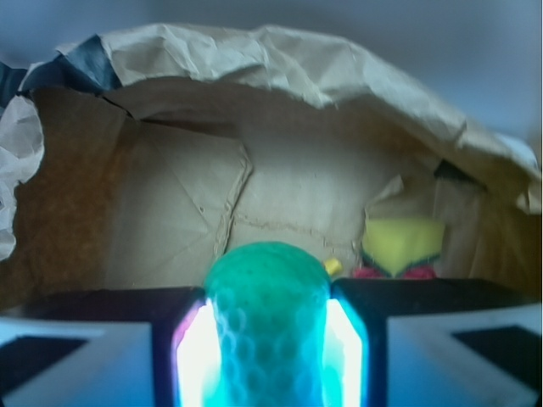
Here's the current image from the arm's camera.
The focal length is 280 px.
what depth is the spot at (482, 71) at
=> 22.7 centimeters
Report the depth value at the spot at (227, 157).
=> 22.9 centimeters
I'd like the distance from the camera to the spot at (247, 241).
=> 22.5 centimeters
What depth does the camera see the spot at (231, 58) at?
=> 11.1 centimeters
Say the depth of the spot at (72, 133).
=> 16.7 centimeters
